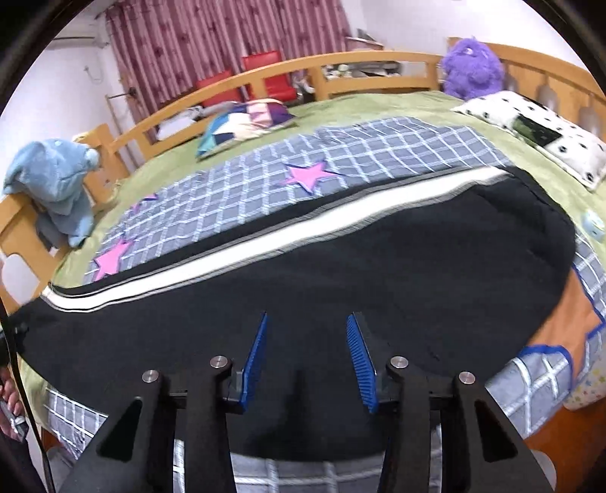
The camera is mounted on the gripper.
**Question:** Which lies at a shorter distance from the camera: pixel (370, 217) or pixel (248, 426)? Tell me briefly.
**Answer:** Looks like pixel (248, 426).

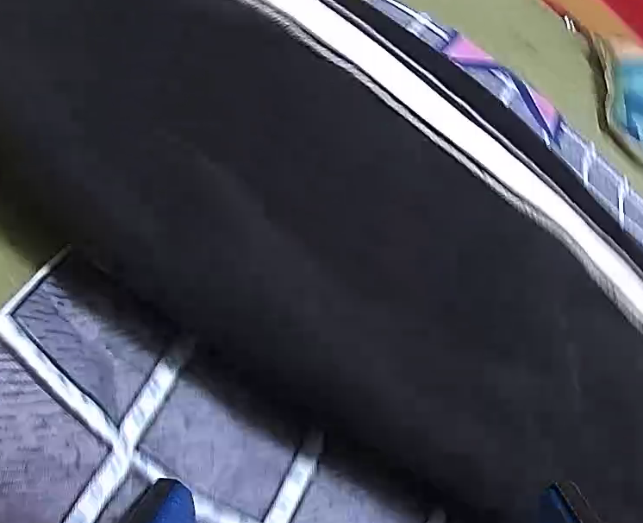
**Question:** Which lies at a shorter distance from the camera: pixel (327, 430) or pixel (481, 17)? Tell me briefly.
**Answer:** Looks like pixel (327, 430).

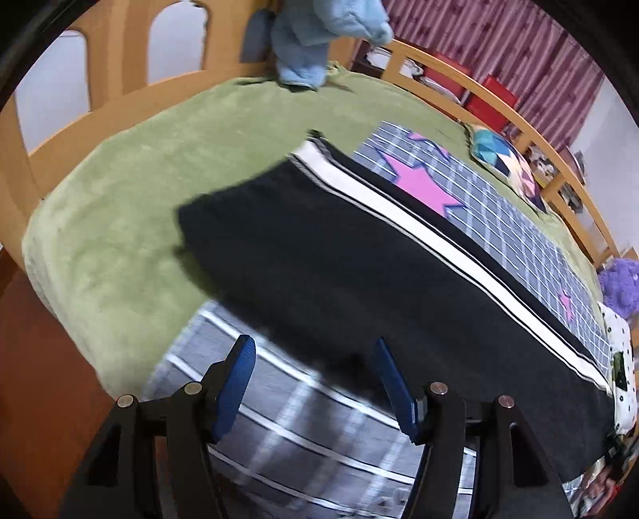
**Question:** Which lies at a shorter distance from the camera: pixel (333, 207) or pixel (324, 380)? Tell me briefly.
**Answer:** Looks like pixel (324, 380).

